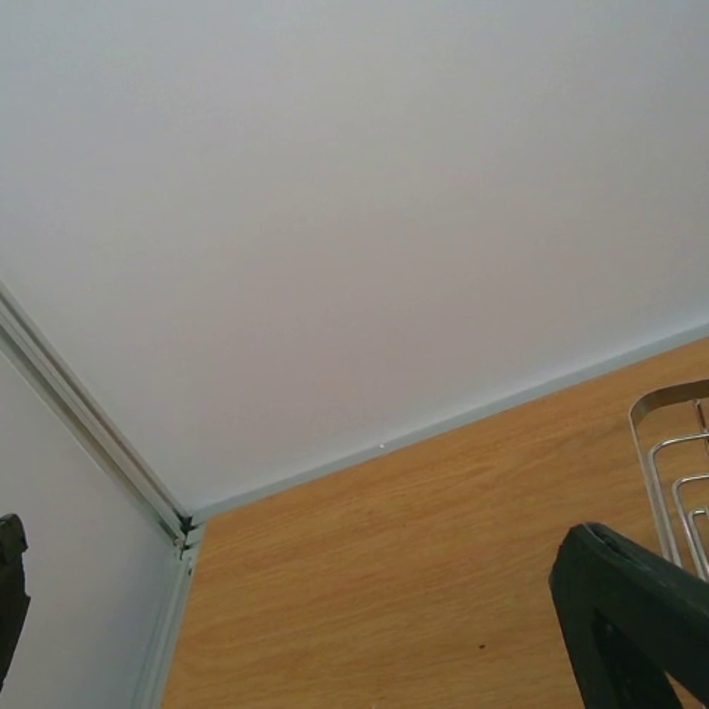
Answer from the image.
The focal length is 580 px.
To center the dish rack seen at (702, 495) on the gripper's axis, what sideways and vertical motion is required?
27.9 cm to the right / 18.7 cm down
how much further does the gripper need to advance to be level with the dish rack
24.1 cm
